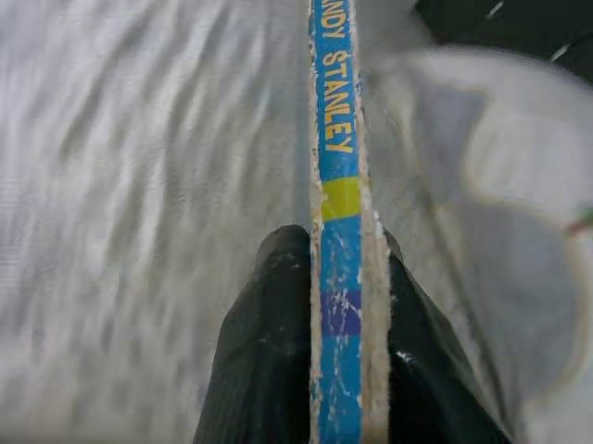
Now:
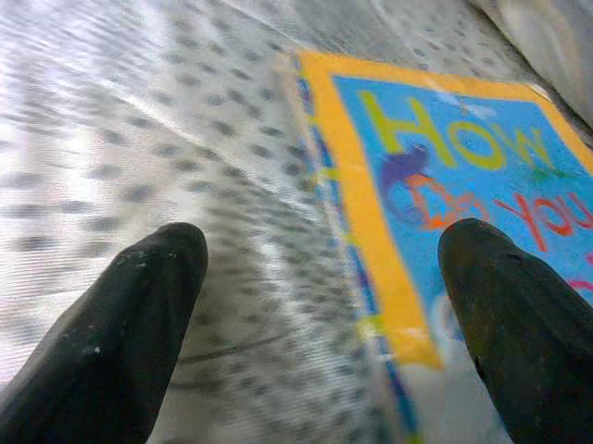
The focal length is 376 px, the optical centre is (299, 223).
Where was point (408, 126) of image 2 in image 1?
hidden
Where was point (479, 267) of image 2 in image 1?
on the gripper
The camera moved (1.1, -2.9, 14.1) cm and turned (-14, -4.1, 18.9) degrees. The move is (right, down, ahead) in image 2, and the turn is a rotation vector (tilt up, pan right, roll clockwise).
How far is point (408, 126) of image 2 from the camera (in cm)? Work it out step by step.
Match in image 1: hidden, so can't triangulate
Depth ≈ 15.9 cm
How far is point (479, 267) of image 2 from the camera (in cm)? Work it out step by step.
Match in image 1: it moves with the camera, so can't triangulate
Depth ≈ 8.0 cm
